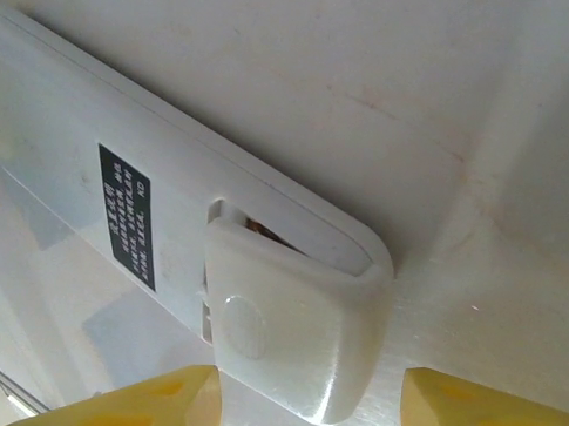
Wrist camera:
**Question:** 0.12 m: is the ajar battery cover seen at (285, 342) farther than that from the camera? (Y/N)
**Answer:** N.

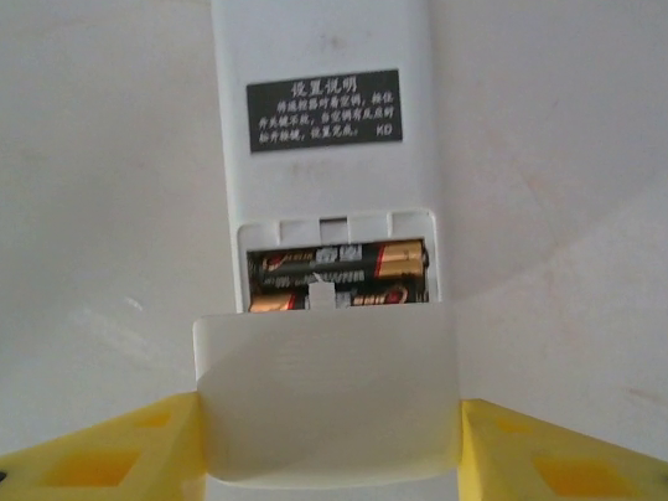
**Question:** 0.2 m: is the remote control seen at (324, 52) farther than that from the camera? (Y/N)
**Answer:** N.

